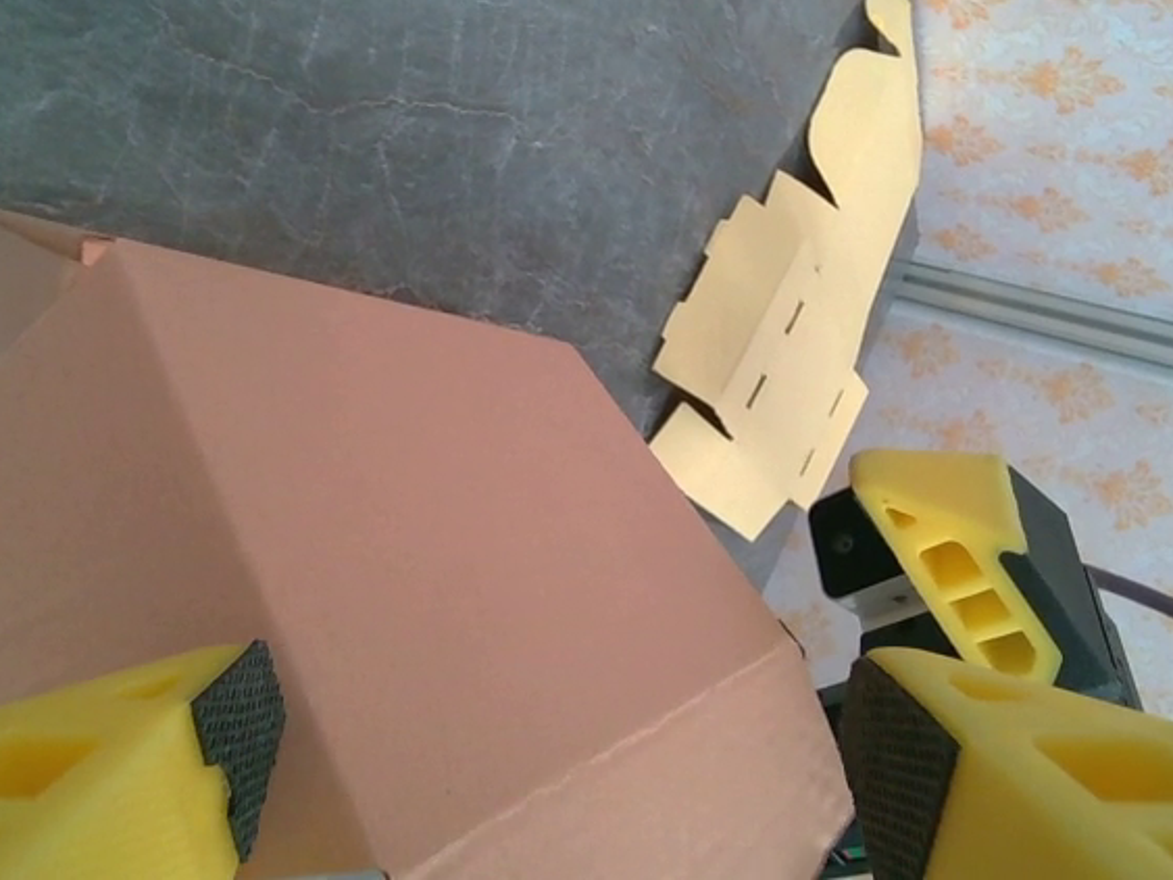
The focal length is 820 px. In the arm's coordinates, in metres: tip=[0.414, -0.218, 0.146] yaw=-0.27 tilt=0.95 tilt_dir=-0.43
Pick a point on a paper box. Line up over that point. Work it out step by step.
Paper box: at (178, 451)
Going straight down, the gripper lands at: (329, 543)
Error right in the image ≈ -0.006 m
Error up in the image ≈ 0.012 m
Image right, in the arm's axes = (cos(yaw), sin(yaw)) = (cos(-0.27), sin(-0.27)) = (0.964, -0.267)
Image up, in the arm's axes = (-sin(yaw), cos(yaw)) = (0.267, 0.964)
Move = error right × image right + error up × image up = -0.006 × (0.964, -0.267) + 0.012 × (0.267, 0.964) = (-0.003, 0.013) m
New position = tip + move = (0.414, -0.218) + (-0.003, 0.013) = (0.411, -0.205) m
Length of the move = √((-0.003)² + 0.013²) = 0.013 m
Already lined up (within 0.02 m)? 0.013 < 0.02, so yes
